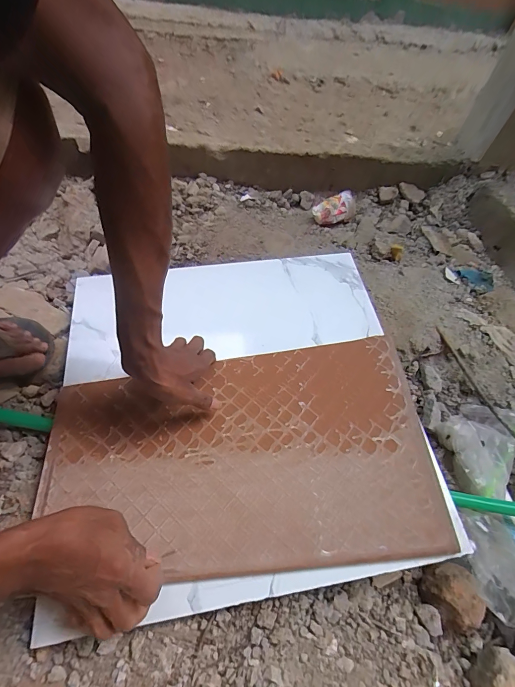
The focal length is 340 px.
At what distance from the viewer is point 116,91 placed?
23.9cm

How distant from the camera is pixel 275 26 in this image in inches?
67.83

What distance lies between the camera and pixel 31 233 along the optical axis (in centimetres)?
70.8

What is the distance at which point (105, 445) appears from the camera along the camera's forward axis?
44.1cm

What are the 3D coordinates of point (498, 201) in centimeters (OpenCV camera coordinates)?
(56.9, -33.5, 80.7)

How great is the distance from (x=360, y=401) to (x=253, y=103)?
1483 mm

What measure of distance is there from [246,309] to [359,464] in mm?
328

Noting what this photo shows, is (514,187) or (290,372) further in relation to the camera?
(514,187)

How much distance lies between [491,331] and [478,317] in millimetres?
35

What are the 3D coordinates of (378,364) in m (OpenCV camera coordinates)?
(0.184, 0.031, 0.517)

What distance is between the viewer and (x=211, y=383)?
491 mm

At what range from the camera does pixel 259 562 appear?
38.4 cm

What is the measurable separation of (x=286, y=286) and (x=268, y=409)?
0.782 feet

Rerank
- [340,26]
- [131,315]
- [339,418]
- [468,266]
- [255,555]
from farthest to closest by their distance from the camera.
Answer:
1. [340,26]
2. [468,266]
3. [339,418]
4. [255,555]
5. [131,315]

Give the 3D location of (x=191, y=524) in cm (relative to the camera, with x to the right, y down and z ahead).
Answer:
(-7.7, 21.2, 39.9)

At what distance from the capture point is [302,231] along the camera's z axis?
82.1 cm

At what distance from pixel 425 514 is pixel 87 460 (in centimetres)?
42.3

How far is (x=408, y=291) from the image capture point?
27.07 inches

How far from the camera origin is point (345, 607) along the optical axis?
426mm

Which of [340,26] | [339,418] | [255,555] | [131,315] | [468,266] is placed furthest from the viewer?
[340,26]

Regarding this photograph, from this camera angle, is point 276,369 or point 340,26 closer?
point 276,369

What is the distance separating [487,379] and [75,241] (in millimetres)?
831

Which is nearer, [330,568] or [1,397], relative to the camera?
[330,568]
